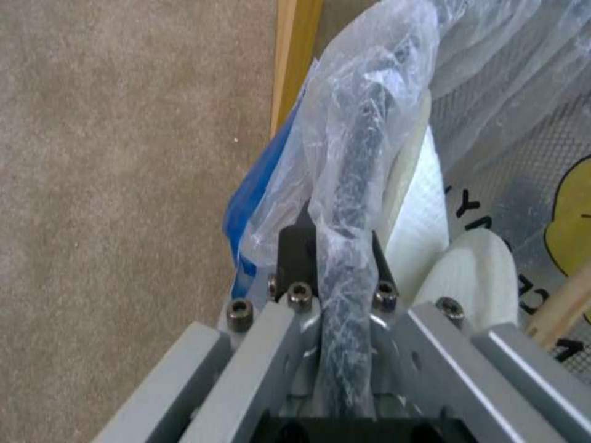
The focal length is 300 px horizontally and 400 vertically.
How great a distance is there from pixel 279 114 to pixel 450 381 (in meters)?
0.342

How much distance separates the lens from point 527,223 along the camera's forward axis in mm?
203

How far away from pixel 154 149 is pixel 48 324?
0.693ft

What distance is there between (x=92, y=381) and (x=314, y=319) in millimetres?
349

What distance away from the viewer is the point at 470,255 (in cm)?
13.8

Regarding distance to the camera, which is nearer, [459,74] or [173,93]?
[459,74]

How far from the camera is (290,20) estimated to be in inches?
12.73

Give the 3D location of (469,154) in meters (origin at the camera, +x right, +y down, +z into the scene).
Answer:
(0.121, -0.036, 0.209)

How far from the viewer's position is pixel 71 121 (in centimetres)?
43.1

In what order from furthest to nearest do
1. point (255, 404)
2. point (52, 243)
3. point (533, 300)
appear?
point (52, 243) → point (533, 300) → point (255, 404)

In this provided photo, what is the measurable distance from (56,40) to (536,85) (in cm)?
62.4

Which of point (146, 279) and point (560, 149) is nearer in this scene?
point (560, 149)

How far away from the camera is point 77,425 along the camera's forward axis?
31.4 cm

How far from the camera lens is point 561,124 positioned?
0.178 meters

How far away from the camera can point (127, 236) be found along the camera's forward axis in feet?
1.285

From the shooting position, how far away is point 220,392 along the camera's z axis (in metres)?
0.065

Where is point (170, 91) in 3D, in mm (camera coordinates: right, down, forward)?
(-202, -158, 482)

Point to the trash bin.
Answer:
(369,141)
